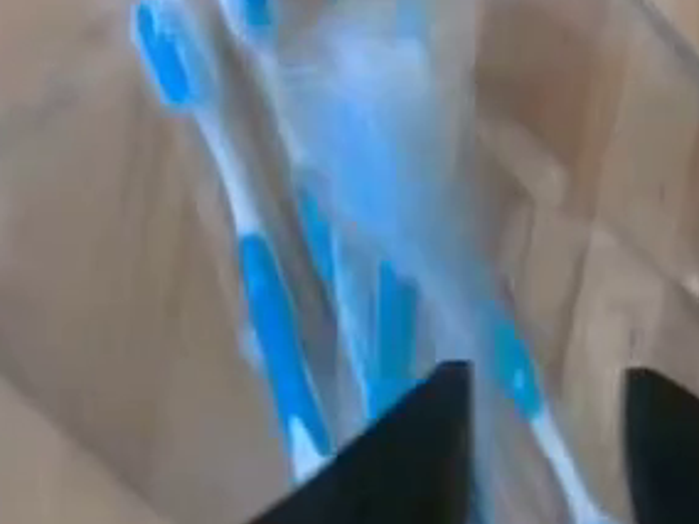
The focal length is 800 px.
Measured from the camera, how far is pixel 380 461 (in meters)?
0.076

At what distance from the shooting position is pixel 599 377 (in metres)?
0.226

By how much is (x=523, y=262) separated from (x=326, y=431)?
0.237 ft

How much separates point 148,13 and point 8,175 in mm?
58

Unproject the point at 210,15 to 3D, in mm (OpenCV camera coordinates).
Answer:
(-33, -60, 204)

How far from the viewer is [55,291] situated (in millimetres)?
225

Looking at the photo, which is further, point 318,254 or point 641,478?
point 318,254

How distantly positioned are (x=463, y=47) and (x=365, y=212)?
60 mm

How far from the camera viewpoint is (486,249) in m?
0.224

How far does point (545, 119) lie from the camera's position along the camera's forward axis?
225mm

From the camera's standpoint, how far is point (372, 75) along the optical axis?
0.205m

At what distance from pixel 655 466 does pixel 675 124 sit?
0.170 m

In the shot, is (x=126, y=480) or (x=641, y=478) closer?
(x=641, y=478)

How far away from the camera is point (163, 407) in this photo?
0.226 metres

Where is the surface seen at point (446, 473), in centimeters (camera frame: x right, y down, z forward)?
(1.0, 2.1, 7.7)

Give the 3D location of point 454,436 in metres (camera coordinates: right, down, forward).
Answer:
(0.011, 0.019, 0.084)

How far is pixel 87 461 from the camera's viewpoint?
8.89 inches

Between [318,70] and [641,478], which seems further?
[318,70]

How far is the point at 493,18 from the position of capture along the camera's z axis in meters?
0.225

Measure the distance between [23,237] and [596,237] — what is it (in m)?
0.156

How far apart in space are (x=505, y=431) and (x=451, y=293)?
0.139ft
